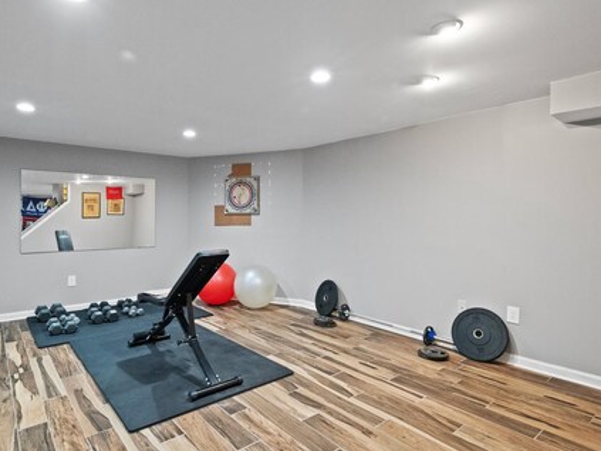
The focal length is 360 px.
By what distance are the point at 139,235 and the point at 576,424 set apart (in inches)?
194

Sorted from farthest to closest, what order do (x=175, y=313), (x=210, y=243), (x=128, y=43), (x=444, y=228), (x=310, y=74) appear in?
(x=210, y=243), (x=444, y=228), (x=175, y=313), (x=310, y=74), (x=128, y=43)

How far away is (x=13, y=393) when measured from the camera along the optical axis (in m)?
2.32

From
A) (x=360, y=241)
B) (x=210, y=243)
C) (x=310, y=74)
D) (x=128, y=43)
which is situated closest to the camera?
(x=128, y=43)

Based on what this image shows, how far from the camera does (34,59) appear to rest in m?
1.96

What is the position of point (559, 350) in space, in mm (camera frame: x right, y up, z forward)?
(1967, -957, 3032)

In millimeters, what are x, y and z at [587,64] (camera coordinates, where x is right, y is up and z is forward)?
(1750, 996, 2393)

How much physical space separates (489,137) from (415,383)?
2163 mm

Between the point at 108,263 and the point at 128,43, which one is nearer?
the point at 128,43

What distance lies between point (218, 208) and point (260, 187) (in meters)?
0.78

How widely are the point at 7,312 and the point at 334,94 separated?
4349mm

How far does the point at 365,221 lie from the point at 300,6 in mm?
2947

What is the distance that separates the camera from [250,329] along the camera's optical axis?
154 inches

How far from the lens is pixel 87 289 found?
4.54 metres

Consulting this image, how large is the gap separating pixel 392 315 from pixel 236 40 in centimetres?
324

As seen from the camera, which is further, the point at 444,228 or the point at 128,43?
the point at 444,228

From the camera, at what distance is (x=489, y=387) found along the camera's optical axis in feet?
9.22

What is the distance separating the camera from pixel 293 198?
500 cm

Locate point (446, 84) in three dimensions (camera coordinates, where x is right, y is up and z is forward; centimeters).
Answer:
(104, 102, 268)

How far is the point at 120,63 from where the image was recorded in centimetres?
207

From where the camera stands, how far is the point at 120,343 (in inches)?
130

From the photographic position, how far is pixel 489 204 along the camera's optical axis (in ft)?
11.0

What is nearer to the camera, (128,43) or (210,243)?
(128,43)
